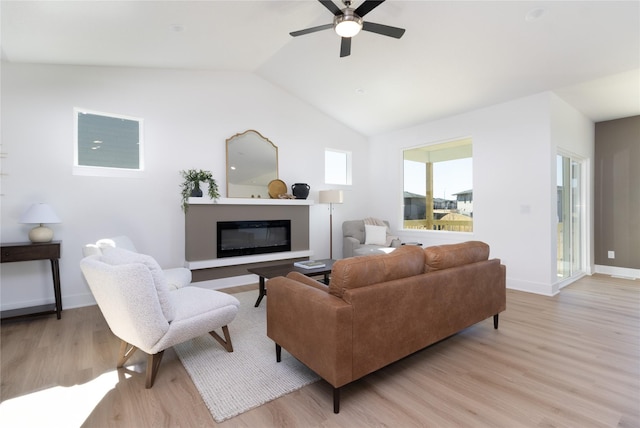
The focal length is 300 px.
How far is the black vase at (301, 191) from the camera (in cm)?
527.3
